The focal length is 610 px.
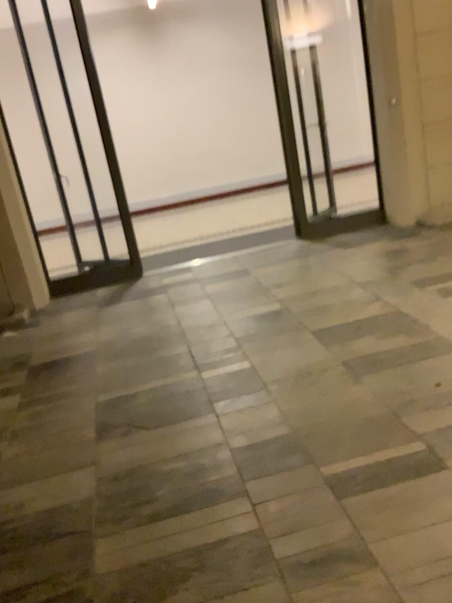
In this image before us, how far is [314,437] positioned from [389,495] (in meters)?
0.50

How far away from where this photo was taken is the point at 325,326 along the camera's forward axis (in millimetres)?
3865

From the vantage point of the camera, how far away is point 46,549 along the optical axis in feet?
7.61

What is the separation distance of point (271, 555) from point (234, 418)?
0.96 m

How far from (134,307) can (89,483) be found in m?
2.36

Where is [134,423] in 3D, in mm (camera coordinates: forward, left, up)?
(3111, 459, -615)

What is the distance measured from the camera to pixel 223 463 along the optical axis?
264 centimetres

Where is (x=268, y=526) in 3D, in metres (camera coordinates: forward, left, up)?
(2.22, -0.15, -0.80)

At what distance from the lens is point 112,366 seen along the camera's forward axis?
386 centimetres

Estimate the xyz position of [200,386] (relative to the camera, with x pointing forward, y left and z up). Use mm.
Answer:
(3392, 140, -468)

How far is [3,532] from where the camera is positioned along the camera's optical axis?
8.07 ft

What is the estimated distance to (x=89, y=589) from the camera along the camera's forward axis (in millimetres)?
2093

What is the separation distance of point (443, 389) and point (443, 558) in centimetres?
107

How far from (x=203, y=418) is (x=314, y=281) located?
6.57ft

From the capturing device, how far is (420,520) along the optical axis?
6.95 feet

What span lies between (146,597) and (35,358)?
2534mm

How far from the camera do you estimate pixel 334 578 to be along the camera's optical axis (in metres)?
1.95

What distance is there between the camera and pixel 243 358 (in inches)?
144
